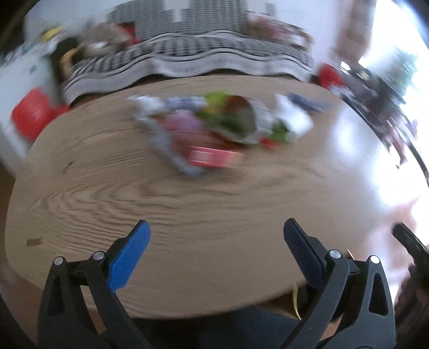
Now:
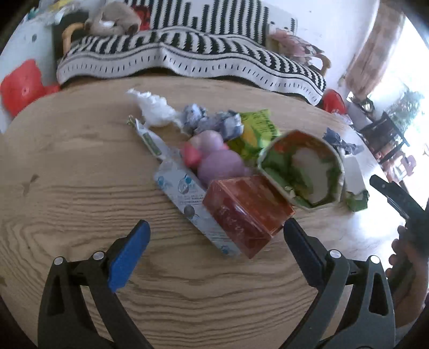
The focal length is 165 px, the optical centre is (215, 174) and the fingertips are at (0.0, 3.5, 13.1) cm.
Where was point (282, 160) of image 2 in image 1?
[230, 118]
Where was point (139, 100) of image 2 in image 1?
[139, 103]
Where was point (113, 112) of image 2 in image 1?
[121, 113]
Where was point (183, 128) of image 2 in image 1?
[170, 112]
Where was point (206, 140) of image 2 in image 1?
[179, 115]
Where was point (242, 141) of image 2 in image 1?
[207, 112]
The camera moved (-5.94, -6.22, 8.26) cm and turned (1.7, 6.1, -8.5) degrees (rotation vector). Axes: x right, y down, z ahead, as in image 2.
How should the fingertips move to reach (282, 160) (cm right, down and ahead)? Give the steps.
Same point in image 1: (230, 118)
Lens distortion: small
Without the rotation = (230, 118) rotated by (-1.7, -6.1, 8.5) degrees = (220, 125)
Parallax in x = 220 - 282 = -62 px
Pixels from centre = 220 - 215 = 5 px
Depth = (focal length × move right - pixels from centre × move ahead) / parallax = (165 × (-5.94) - 5 × 8.26) / (-62) = (-980.1 - 41.3) / (-62) = -1021.4 / (-62) = 16.5 cm
Right of the camera ≈ 7.2 cm
Down from the camera ≈ -1.5 cm
From the fingertips = (right, down, depth) - fingertips = (7.2, -1.5, 16.5) - (0.0, 3.5, 13.1) = (7.2, -5.0, 3.4) cm
Between the fingers? no
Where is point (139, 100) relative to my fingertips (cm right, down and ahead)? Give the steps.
Same point in image 1: (139, 103)
Lens distortion: too large to triangulate
Depth ≈ 20.3 cm
Right of the camera ≈ -10.9 cm
Down from the camera ≈ -10.6 cm
From the fingertips = (right, down, depth) - fingertips = (-10.9, -10.6, 20.3) - (0.0, 3.5, 13.1) = (-10.9, -14.1, 7.2) cm
Between the fingers? no
